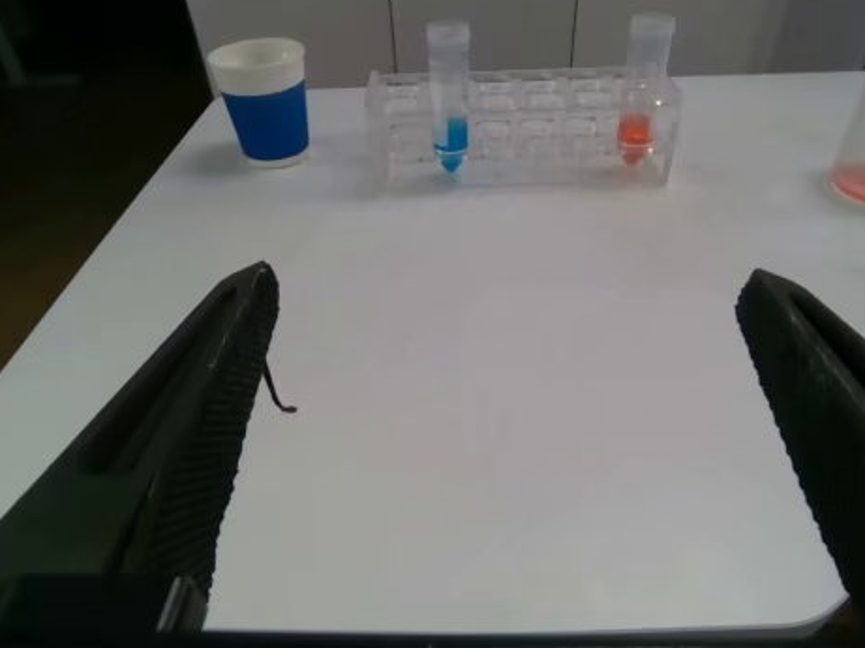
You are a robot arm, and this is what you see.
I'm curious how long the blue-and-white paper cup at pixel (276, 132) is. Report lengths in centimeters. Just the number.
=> 10.6
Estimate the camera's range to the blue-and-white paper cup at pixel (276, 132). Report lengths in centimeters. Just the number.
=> 50.7
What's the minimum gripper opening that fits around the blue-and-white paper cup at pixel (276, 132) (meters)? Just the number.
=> 0.062
